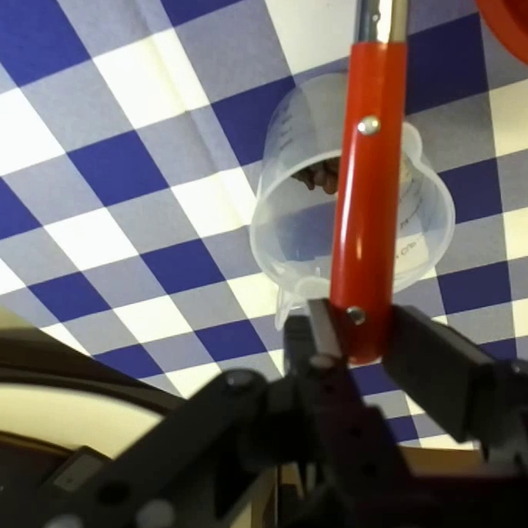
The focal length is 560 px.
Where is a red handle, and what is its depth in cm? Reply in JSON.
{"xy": [362, 267], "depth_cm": 15.7}
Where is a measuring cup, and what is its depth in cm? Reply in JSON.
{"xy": [287, 213], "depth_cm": 34.0}
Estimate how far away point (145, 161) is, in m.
0.319
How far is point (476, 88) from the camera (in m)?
0.284
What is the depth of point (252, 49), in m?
0.272
